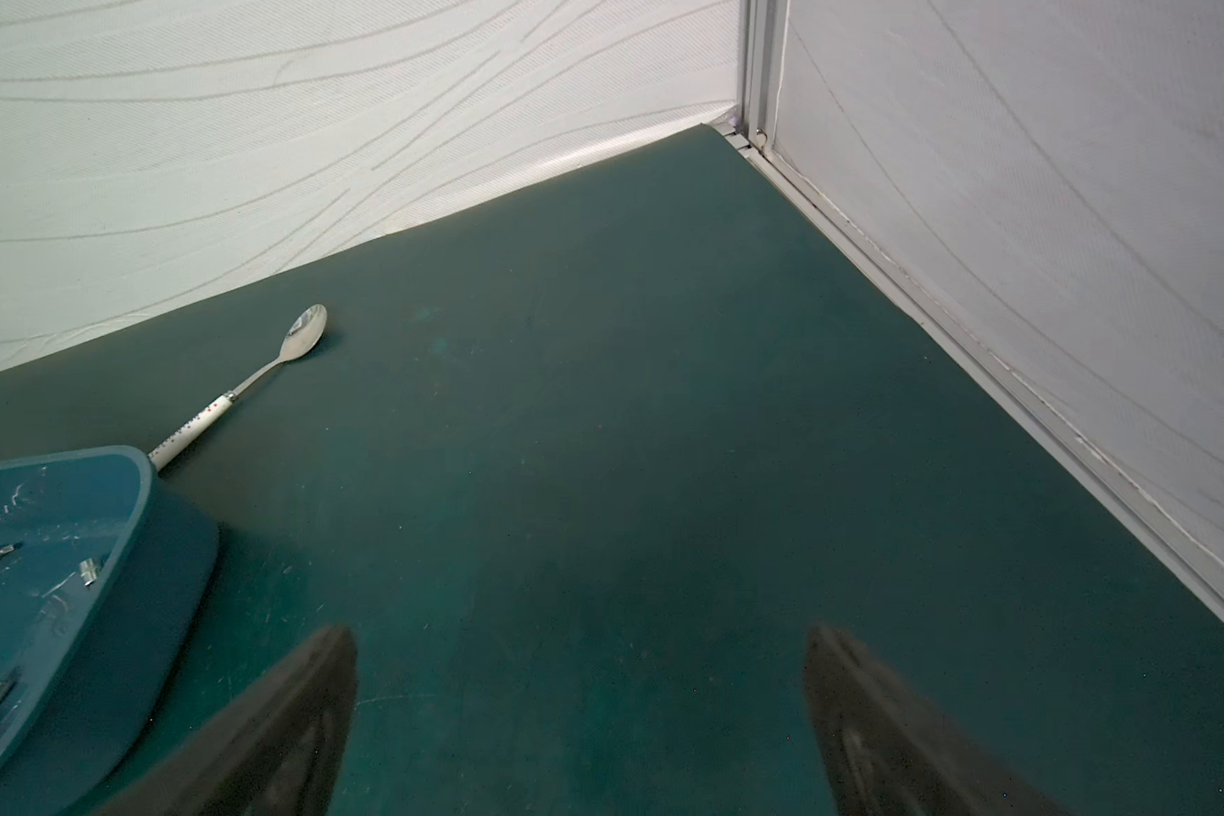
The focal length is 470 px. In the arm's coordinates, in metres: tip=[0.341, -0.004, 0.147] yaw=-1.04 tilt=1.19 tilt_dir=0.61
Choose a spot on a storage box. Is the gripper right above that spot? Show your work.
Storage box: pixel (20, 582)
Where the gripper would land: (629, 748)
Gap right in the picture: about -0.389 m
Gap up in the picture: about 0.087 m
Picture right, in the arm's axes = (cos(yaw), sin(yaw)) = (cos(-1.04), sin(-1.04)) = (0.506, -0.862)
Picture up, in the arm's axes = (-sin(yaw), cos(yaw)) = (0.862, 0.506)
Move = gap right * picture right + gap up * picture up = -0.389 * (0.506, -0.862) + 0.087 * (0.862, 0.506) = (-0.122, 0.379) m
Goal = tip + move = (0.341, -0.004) + (-0.122, 0.379) = (0.219, 0.375) m
Distance to move = sqrt((-0.122)^2 + 0.379^2) = 0.398 m
Lined up (within 0.02 m)? 0.398 >= 0.02, so no
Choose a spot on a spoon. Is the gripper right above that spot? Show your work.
Spoon: pixel (303, 336)
Where the gripper would land: (629, 748)
Gap right in the picture: about -0.247 m
Gap up in the picture: about 0.266 m
Picture right, in the arm's axes = (cos(yaw), sin(yaw)) = (cos(-1.04), sin(-1.04)) = (0.506, -0.862)
Picture up, in the arm's axes = (-sin(yaw), cos(yaw)) = (0.862, 0.506)
Move = gap right * picture right + gap up * picture up = -0.247 * (0.506, -0.862) + 0.266 * (0.862, 0.506) = (0.104, 0.348) m
Goal = tip + move = (0.341, -0.004) + (0.104, 0.348) = (0.445, 0.344) m
Distance to move = sqrt(0.104^2 + 0.348^2) = 0.363 m
Lined up (within 0.02 m)? 0.363 >= 0.02, so no
